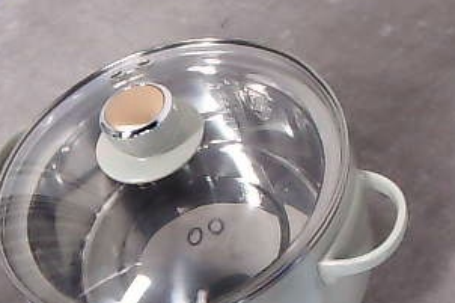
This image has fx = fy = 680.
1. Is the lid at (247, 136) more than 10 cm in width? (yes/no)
Yes.
